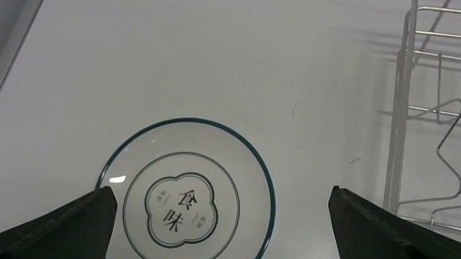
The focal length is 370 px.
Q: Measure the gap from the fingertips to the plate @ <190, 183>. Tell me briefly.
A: That's about 233 mm.
